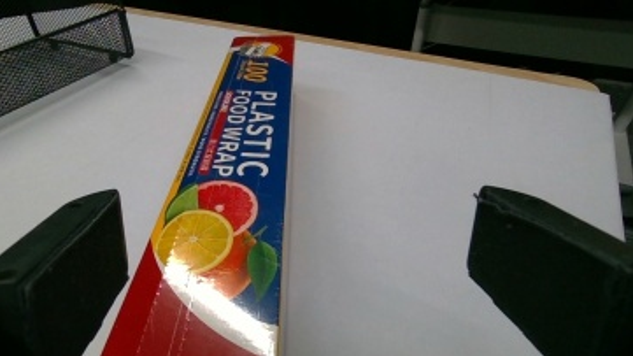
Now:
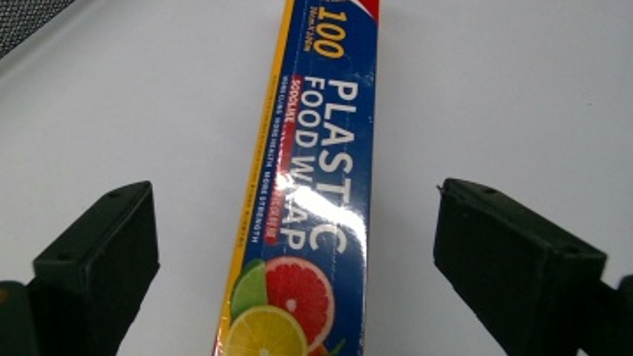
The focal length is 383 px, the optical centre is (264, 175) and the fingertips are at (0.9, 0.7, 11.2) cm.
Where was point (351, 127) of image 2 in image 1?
[272, 112]
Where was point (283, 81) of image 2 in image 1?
[219, 94]
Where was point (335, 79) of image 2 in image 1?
[260, 90]
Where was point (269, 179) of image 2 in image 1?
[204, 141]
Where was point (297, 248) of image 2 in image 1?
[226, 175]
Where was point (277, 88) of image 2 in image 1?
[215, 98]
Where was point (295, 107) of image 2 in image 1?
[228, 104]
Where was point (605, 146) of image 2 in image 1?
[488, 153]
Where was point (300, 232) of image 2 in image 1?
[229, 166]
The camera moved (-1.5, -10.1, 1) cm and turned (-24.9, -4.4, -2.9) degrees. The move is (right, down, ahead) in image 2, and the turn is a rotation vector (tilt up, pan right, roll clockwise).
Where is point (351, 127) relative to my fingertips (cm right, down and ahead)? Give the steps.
Match in image 1: (272, 112)
Lens distortion: small
Corrected for the turn = (272, 112) rotated by (24.9, 4.4, 2.9) degrees = (315, -85)
Disparity in y = -85 - 127 = -212 px
Pixels from centre = -85 - 175 = -260 px
Depth = (focal length · move down - pixels from centre · move ahead) / disparity = (383 · (-10.1) - (-260) · 1) / (-212) = (-3868.3 - (-260)) / (-212) = -3608.3 / (-212) = 17.0 cm
Right of the camera = (x - centre x) · depth / focal length = (351 - 264) · 17.0 / 383 = 3.9 cm
Down from the camera = (y - centre y) · depth / focal length = (127 - 175) · 17.0 / 383 = -2.1 cm
From the fingertips = (right, down, depth) - fingertips = (3.9, -2.1, 17.0) - (0.9, 0.7, 11.2) = (3.0, -2.8, 5.8) cm
Between the fingers? no
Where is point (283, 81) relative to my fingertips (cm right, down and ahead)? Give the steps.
Match in image 1: (219, 94)
Lens distortion: small
Corrected for the turn = (219, 94) rotated by (24.9, 4.4, 2.9) degrees = (252, -113)
Disparity in y = -113 - 81 = -194 px
Pixels from centre = -113 - 175 = -288 px
Depth = (focal length · move down - pixels from centre · move ahead) / disparity = (383 · (-10.1) - (-288) · 1) / (-194) = (-3868.3 - (-288)) / (-194) = -3580.3 / (-194) = 18.5 cm
Right of the camera = (x - centre x) · depth / focal length = (283 - 264) · 18.5 / 383 = 0.9 cm
Down from the camera = (y - centre y) · depth / focal length = (81 - 175) · 18.5 / 383 = -4.5 cm
From the fingertips = (right, down, depth) - fingertips = (0.9, -4.5, 18.5) - (0.9, 0.7, 11.2) = (0.0, -5.2, 7.3) cm
Between the fingers? no
